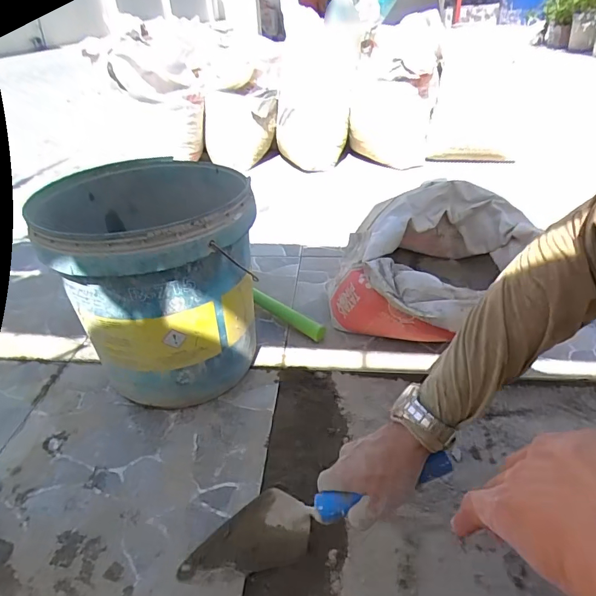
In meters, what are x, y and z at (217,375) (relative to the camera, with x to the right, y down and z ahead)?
(-0.127, 0.122, 0.674)

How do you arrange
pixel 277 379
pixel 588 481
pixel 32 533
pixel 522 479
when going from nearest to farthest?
1. pixel 588 481
2. pixel 522 479
3. pixel 32 533
4. pixel 277 379

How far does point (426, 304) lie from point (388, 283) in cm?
6.7

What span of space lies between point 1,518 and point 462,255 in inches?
34.12

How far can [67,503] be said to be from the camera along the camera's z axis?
1.895ft

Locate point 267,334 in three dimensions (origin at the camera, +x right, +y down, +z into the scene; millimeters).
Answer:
(-62, 73, 856)

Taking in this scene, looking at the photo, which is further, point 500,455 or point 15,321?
point 15,321

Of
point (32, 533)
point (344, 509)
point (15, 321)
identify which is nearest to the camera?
point (344, 509)

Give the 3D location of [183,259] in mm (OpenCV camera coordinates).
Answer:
(-143, -48, 533)

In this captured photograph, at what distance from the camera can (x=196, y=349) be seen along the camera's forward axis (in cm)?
63.2

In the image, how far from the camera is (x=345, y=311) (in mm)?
819

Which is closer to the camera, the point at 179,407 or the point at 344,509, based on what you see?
the point at 344,509

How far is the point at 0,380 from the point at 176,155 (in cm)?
105.0

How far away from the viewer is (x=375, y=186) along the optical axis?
1640 millimetres

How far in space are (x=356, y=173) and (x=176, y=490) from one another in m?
1.322

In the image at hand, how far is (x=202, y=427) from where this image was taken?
0.672m

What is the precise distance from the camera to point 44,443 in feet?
2.152

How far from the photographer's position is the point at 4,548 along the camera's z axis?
0.531 metres

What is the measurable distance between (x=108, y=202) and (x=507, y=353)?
0.650 m

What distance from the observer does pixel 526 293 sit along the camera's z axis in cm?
37.9

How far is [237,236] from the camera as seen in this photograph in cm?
58.3

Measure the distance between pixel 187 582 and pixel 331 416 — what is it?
11.78 inches

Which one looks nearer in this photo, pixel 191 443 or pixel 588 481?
pixel 588 481
